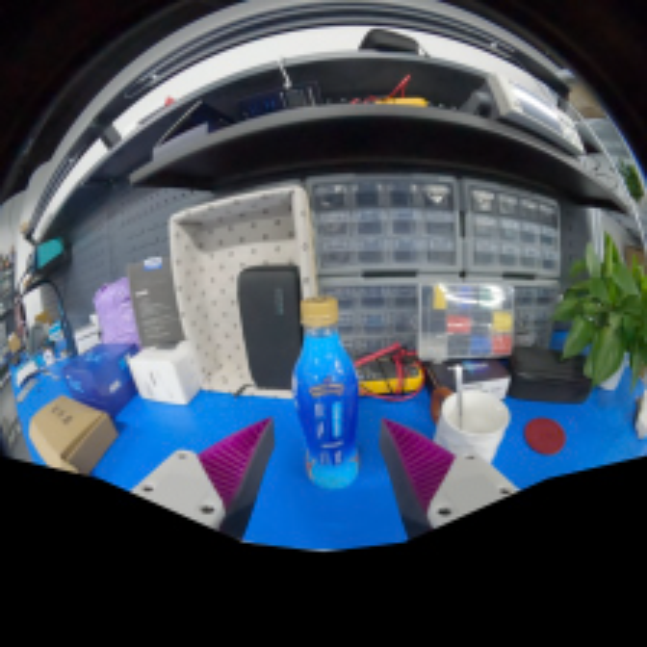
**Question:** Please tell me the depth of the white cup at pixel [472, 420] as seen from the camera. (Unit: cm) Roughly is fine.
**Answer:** Close to 23 cm.

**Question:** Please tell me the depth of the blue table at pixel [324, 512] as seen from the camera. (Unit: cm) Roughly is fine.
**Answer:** Close to 23 cm.

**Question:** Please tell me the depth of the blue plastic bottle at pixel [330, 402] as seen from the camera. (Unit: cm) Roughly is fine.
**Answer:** Close to 21 cm.

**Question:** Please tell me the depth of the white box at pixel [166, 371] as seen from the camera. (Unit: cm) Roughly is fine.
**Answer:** Close to 41 cm.

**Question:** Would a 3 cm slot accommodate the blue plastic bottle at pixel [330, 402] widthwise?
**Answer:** nope

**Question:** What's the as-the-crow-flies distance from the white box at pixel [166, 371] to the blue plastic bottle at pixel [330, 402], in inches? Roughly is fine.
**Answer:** roughly 15 in

